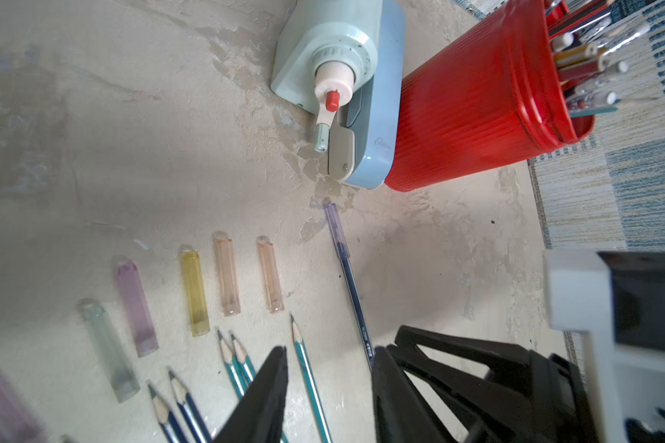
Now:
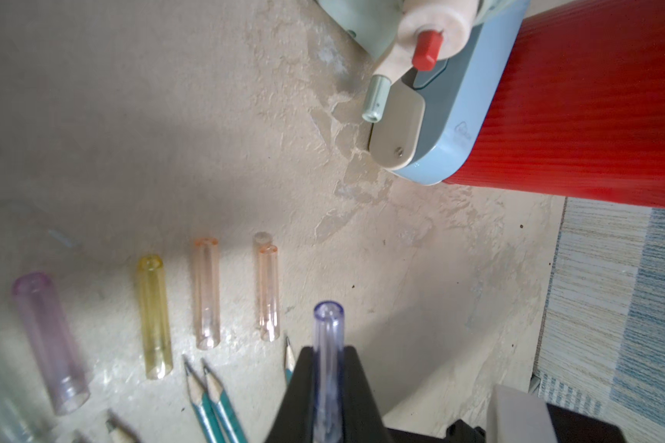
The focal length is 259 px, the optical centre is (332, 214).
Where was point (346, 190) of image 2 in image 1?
[318, 203]
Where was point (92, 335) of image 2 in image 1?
[158, 307]
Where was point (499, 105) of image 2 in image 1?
[405, 124]
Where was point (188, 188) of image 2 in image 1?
[210, 209]
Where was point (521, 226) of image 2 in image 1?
[493, 221]
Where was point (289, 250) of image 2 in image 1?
[283, 248]
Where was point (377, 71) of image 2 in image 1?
[318, 122]
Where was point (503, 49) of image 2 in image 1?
[394, 91]
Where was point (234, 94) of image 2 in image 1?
[232, 152]
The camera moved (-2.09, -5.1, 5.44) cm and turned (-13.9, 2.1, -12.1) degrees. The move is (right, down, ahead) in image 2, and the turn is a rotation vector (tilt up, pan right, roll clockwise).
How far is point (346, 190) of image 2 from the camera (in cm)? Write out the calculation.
Same point in image 1: (318, 203)
Lens distortion: small
Without the rotation = (318, 203) rotated by (13.9, -2.1, 12.1) degrees = (317, 135)
Parallax in y = 135 - 190 = -55 px
Pixels from centre = 135 - 214 = -79 px
Depth = (focal length × move down - pixels from centre × move ahead) / parallax = (259 × (-5.1) - (-79) × 5.44) / (-55) = (-1320.9 - (-429.76)) / (-55) = -891.14 / (-55) = 16.2 cm
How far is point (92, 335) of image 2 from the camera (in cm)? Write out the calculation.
Same point in image 1: (158, 307)
Lens distortion: small
Without the rotation = (158, 307) rotated by (13.9, -2.1, 12.1) degrees = (142, 204)
Parallax in y = 204 - 335 = -131 px
Pixels from centre = 204 - 214 = -10 px
Depth = (focal length × move down - pixels from centre × move ahead) / parallax = (259 × (-5.1) - (-10) × 5.44) / (-131) = (-1320.9 - (-54.4)) / (-131) = -1266.5 / (-131) = 9.7 cm
